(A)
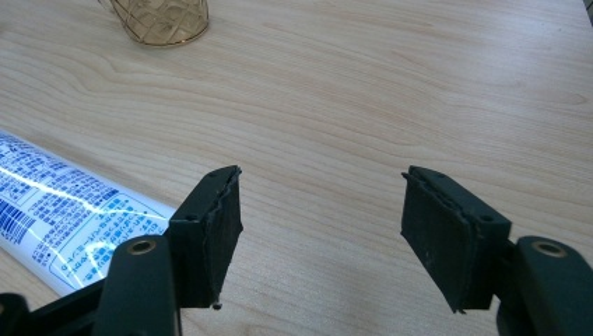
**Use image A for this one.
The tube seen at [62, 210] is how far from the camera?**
12.9 centimeters

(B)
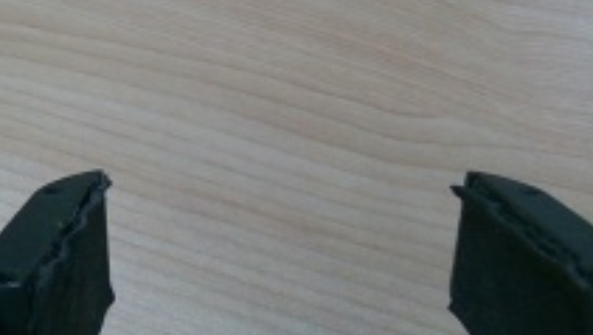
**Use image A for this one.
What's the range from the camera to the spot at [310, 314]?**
13.0 centimeters

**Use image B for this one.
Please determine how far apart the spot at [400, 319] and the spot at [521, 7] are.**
13.1 centimeters

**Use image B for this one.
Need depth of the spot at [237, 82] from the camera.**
19.2 centimeters

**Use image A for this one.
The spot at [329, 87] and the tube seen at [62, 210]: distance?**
17.3 centimeters

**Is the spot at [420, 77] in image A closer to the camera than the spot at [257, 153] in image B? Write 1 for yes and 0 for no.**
0

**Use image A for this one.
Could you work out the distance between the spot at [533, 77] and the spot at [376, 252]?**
20.0 centimeters

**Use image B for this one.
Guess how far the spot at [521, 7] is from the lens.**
22.6 centimeters

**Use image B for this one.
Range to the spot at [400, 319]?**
15.1 centimeters

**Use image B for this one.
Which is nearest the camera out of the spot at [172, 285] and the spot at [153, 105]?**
The spot at [172, 285]

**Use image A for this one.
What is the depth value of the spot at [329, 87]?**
22.1 centimeters

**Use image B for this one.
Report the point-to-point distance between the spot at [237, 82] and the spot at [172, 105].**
2.2 centimeters

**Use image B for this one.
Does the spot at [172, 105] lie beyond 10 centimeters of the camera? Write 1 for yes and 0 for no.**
1

